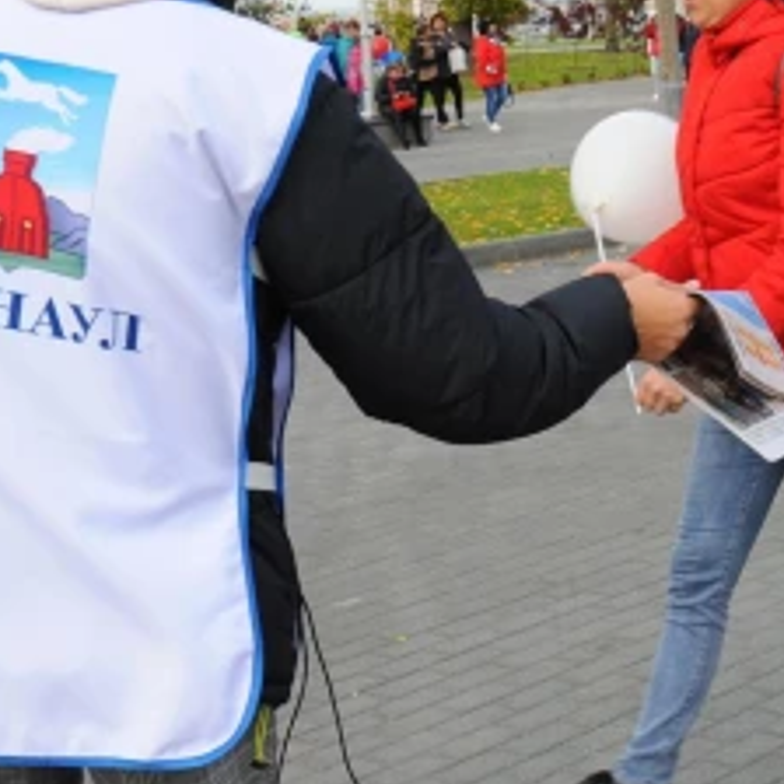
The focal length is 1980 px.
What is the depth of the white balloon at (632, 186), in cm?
399.6
